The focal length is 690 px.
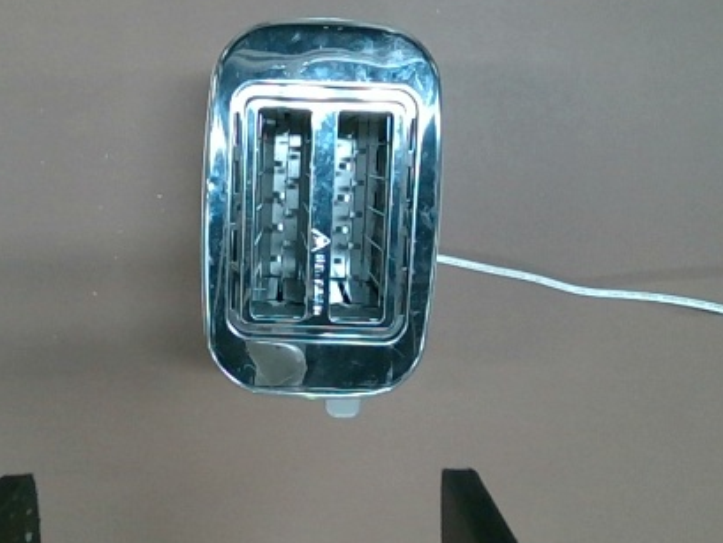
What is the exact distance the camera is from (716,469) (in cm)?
70.0

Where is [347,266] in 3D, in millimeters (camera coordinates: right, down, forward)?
(-11, -4, 479)

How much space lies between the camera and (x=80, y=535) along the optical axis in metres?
0.652

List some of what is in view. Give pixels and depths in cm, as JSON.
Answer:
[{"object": "toaster", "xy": [320, 232], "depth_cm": 44.2}]

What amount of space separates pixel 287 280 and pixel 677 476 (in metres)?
0.453

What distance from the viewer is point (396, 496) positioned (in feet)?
2.215

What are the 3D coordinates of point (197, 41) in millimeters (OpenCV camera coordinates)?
(-146, -203, 583)

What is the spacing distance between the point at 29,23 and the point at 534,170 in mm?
471

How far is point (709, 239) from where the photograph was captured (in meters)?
0.660

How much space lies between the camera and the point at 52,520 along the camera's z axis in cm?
64.7

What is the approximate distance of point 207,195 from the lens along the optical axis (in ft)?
1.418

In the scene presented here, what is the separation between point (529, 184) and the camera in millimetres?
635

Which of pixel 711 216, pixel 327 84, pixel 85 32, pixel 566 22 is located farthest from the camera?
pixel 711 216

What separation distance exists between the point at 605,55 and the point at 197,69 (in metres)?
0.362

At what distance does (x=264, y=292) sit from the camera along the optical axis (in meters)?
0.477

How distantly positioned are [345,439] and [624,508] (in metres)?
0.278

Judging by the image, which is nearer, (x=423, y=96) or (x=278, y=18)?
(x=423, y=96)

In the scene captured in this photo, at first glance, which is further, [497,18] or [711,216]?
[711,216]
